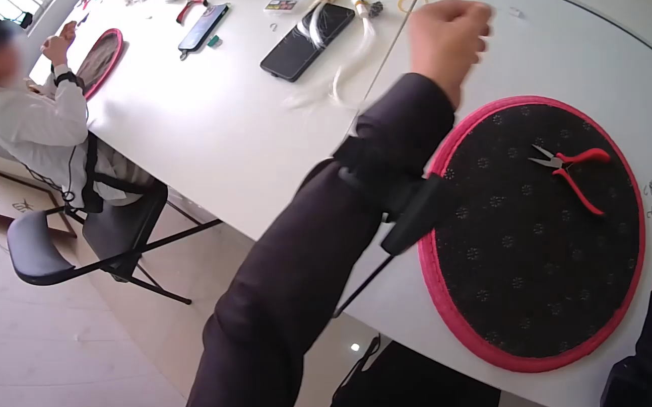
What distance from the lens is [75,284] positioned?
1236mm

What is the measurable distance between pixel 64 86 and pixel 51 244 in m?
0.577

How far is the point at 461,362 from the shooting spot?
0.253 metres

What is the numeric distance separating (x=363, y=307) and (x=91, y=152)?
2.915ft

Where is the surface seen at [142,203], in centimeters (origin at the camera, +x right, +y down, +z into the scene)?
(-60.9, 0.6, 90.3)

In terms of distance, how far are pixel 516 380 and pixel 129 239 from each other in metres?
1.108

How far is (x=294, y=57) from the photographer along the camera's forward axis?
423mm

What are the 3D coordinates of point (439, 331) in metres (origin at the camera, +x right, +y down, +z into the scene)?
(0.113, 0.125, 0.269)

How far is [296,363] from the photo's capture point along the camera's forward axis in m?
0.211

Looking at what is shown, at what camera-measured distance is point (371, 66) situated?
385 mm

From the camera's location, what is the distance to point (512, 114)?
0.989 feet

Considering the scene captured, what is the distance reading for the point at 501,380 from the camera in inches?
9.18

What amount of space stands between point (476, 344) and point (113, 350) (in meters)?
1.478

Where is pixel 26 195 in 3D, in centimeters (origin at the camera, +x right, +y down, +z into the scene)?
(-227.7, -3.2, 152.8)

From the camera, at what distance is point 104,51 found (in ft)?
2.242

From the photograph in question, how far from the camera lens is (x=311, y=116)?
0.391 m

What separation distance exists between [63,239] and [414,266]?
7.287 ft
